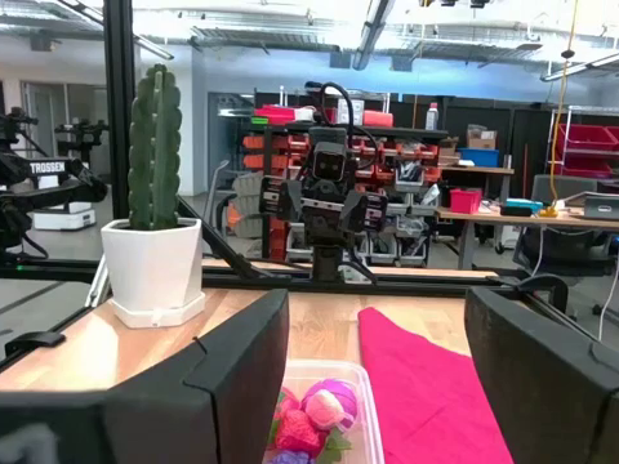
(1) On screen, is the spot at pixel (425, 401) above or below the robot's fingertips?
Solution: below
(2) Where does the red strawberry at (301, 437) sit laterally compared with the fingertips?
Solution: 37mm left
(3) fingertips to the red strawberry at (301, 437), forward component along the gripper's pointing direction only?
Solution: around 145mm
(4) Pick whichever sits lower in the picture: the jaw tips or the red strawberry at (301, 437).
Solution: the red strawberry at (301, 437)
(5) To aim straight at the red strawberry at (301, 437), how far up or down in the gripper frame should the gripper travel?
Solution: 199mm down
